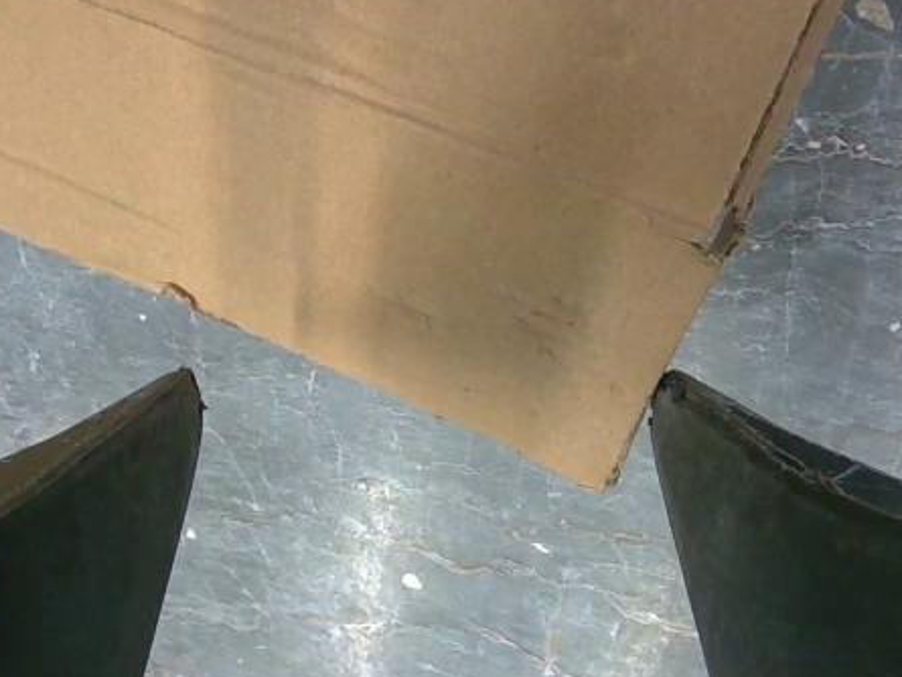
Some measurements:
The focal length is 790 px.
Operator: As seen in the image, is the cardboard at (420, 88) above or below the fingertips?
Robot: Above.
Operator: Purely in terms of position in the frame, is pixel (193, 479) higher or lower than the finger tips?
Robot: Lower.
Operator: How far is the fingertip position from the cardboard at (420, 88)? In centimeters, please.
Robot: Approximately 5.5 cm.
